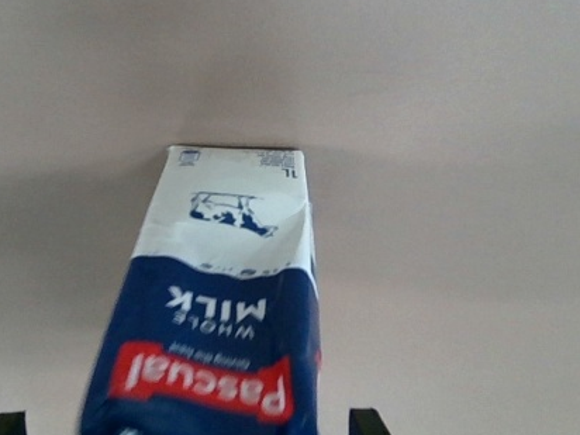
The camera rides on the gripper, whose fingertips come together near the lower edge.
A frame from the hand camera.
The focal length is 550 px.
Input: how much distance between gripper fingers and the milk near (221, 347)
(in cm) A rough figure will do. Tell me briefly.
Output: approx 3 centimetres
